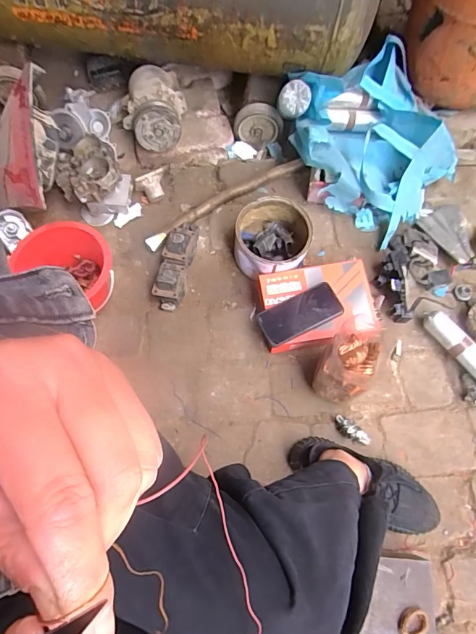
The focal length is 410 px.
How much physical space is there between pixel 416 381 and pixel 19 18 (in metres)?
1.027

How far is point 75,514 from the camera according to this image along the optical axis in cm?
11.0

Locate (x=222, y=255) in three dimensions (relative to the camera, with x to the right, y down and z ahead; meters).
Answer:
(-0.037, -0.130, 0.896)

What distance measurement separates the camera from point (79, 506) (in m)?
0.112

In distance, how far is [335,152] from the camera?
892 millimetres

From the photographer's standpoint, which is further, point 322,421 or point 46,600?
point 322,421

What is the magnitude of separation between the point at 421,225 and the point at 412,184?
9.2 centimetres

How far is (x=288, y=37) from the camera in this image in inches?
32.02

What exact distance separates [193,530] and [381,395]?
57.1 centimetres

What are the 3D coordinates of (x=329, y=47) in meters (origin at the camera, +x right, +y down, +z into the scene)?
(0.172, -0.511, 0.829)

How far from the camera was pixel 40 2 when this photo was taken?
30.17 inches

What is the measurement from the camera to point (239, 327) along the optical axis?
0.840 metres

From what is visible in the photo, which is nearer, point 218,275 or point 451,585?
point 451,585

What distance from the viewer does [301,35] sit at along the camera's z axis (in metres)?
0.808

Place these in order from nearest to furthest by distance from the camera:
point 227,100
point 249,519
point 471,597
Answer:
point 249,519 → point 471,597 → point 227,100

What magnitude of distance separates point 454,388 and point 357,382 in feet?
0.825

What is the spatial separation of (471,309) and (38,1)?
0.995 metres

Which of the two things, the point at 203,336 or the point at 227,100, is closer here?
the point at 203,336

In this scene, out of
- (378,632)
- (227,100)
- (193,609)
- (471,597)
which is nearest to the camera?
(193,609)

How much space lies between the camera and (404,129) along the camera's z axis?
0.943 m

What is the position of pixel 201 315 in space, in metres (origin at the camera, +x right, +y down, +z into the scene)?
(-0.079, 0.001, 0.846)

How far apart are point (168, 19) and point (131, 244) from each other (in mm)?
414

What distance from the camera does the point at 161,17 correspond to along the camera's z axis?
0.778 m
